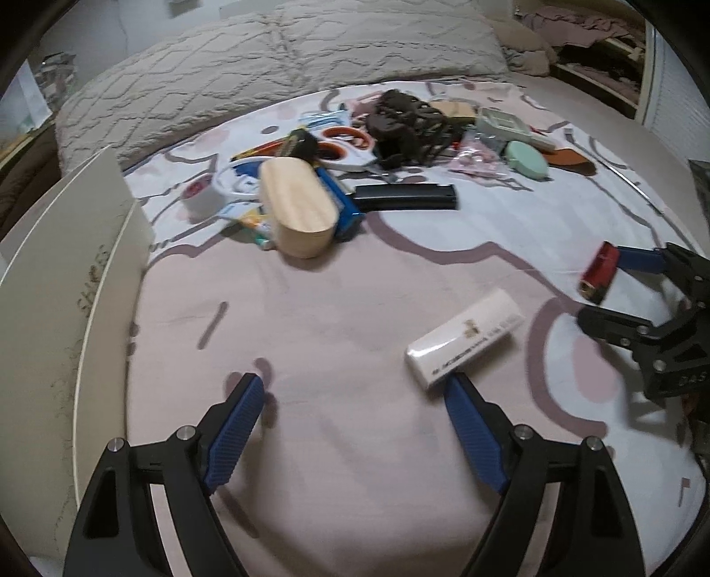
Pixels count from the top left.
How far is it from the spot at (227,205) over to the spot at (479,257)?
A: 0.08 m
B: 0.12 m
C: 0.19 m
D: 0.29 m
C

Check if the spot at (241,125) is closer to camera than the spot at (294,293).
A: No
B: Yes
A

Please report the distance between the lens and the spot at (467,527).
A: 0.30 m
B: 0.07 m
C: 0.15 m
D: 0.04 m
B

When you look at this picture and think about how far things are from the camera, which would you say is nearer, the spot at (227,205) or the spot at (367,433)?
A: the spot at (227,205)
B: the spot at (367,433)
B

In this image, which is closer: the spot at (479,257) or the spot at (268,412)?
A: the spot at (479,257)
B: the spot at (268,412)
B

